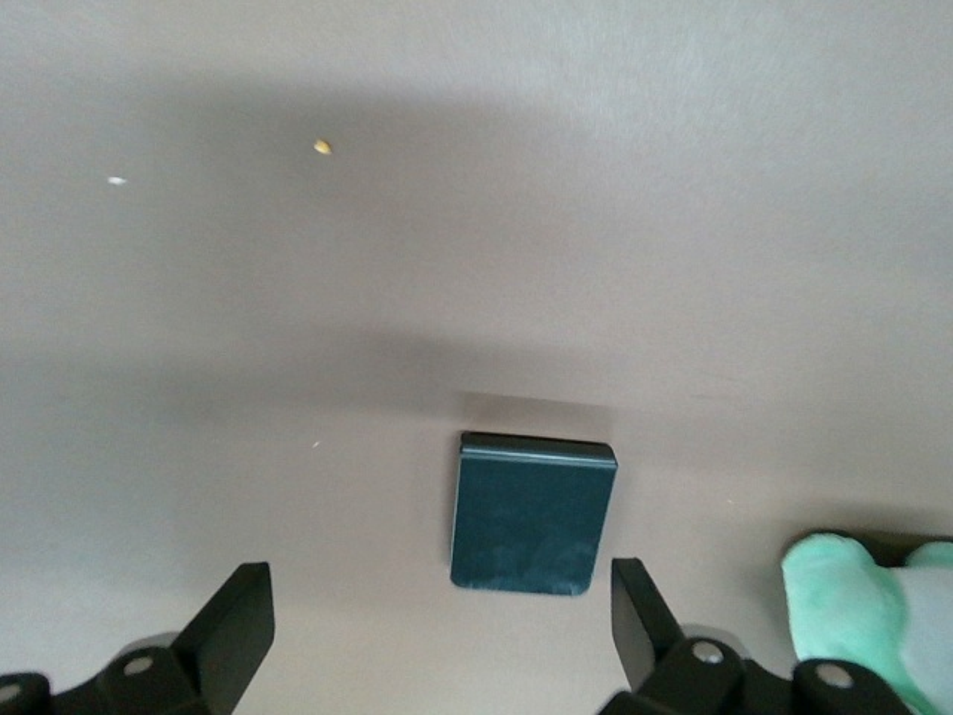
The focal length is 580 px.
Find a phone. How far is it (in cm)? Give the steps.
Location: (535, 514)
Edge pixels: (454, 509), (604, 520)
Apparent size = sqrt((604 - 454)^2 + (520 - 509)^2) = 150 px
Physical size: about 7.1 cm
Depth = focal length * physical size / apparent size = 580 * 7.1 / 150 = 27.5 cm
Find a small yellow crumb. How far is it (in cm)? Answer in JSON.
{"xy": [323, 148], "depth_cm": 21.7}
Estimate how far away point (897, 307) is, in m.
0.24
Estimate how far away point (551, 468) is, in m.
0.26
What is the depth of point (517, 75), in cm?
20.5
